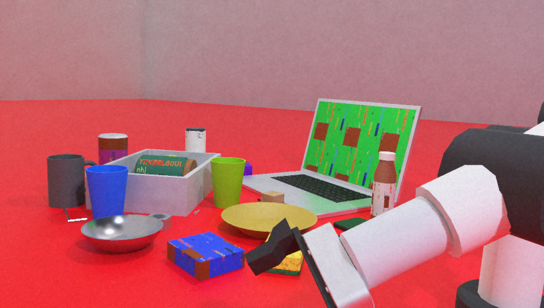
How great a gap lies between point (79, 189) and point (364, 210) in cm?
58.0

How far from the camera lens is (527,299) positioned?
0.434m

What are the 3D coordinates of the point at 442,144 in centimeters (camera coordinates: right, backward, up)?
(87.0, -215.6, 5.1)

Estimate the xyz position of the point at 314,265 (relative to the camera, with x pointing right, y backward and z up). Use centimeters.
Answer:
(3.2, -32.3, -8.6)

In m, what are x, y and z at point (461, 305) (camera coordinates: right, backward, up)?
(0.209, -0.465, -0.166)

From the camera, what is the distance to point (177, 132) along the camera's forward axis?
210.5 cm

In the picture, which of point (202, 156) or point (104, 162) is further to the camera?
point (202, 156)

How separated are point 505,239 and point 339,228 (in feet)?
1.183

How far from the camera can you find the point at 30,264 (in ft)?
1.874

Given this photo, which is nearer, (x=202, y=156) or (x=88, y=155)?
(x=202, y=156)

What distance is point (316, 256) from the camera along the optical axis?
1.056 ft

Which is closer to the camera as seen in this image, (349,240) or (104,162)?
(349,240)

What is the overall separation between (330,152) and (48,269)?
29.91 inches

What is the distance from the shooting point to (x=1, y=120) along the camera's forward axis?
7.443ft

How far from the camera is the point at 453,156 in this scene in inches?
13.41

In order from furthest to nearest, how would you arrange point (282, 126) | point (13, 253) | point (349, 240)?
point (282, 126) → point (13, 253) → point (349, 240)

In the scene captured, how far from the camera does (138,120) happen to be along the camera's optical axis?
2.588 m

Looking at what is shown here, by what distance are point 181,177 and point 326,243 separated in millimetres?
517

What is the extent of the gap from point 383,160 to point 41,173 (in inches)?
34.07

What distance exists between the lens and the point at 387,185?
79.8 cm

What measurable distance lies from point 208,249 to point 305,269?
0.138 meters

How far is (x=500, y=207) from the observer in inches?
11.80

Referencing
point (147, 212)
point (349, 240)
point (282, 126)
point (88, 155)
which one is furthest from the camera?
point (282, 126)
